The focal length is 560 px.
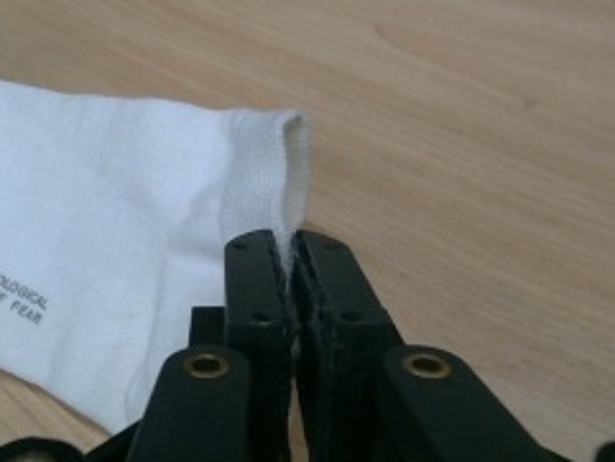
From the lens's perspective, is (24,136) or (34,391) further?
(24,136)

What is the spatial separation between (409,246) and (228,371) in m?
0.086

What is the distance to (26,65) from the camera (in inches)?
8.05

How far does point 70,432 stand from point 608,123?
0.157m

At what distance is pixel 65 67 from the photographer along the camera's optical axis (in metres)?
0.201

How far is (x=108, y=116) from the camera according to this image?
0.158 m

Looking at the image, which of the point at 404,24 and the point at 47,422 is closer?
the point at 47,422

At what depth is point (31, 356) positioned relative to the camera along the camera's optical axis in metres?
0.129

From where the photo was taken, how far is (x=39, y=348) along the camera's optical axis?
12.7 centimetres

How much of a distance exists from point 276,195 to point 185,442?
0.066 m

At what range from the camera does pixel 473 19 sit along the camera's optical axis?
0.625 feet

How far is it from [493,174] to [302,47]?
0.260 feet

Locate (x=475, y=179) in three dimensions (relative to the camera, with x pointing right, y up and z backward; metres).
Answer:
(0.044, 0.013, -0.155)

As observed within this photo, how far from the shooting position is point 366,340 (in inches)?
3.02

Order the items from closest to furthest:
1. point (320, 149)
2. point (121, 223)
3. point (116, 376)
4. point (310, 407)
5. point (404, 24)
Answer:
point (310, 407), point (116, 376), point (121, 223), point (320, 149), point (404, 24)

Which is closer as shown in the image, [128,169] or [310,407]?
[310,407]

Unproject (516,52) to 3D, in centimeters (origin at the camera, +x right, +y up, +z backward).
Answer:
(6.3, 5.5, -18.0)

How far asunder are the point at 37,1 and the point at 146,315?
6.96 inches

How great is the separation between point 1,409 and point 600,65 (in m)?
0.191

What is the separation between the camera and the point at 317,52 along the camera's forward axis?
190 mm

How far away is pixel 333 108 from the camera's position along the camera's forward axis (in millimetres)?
174

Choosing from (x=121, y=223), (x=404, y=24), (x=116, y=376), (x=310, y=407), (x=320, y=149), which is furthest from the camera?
(x=404, y=24)

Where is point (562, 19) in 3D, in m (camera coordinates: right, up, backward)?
(0.079, 0.066, -0.186)
